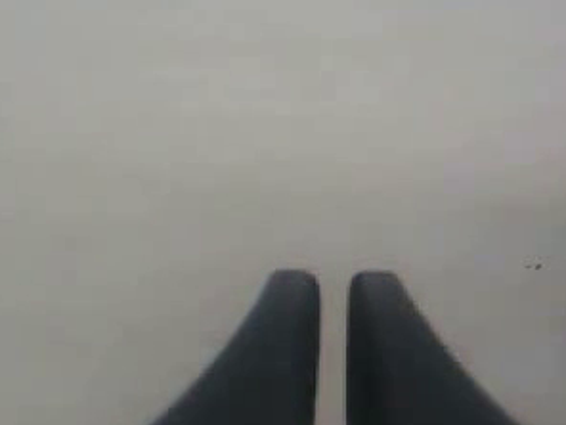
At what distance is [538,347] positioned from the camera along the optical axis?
346 millimetres

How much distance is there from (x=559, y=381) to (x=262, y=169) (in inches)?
6.40

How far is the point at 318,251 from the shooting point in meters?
0.386

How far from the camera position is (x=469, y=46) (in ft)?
1.681

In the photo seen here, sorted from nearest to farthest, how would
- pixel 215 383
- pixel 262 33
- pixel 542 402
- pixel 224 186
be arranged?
1. pixel 215 383
2. pixel 542 402
3. pixel 224 186
4. pixel 262 33

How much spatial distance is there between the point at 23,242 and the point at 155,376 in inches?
3.64

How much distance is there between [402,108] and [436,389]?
38.7cm

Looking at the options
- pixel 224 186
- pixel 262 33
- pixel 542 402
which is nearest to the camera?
pixel 542 402

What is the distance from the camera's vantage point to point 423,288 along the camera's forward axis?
369mm

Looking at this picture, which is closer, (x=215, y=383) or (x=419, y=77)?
(x=215, y=383)

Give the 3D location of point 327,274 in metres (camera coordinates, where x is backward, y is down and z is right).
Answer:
(-0.375, 0.024, 0.018)

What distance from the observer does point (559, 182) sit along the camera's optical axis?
41.9 centimetres

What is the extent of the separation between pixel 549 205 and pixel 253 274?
134mm

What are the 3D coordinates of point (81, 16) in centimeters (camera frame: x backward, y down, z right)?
(-53.8, -11.2, -11.5)

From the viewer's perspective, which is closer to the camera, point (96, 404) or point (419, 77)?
point (96, 404)

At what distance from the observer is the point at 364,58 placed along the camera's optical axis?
503mm

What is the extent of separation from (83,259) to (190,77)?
0.139m

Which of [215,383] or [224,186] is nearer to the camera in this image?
[215,383]

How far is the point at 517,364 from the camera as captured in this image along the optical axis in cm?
34.0

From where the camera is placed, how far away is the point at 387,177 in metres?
0.423

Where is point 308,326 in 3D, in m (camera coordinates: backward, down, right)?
(-0.100, 0.012, 0.003)

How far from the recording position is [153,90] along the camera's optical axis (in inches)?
18.84

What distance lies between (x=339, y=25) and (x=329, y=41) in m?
0.019
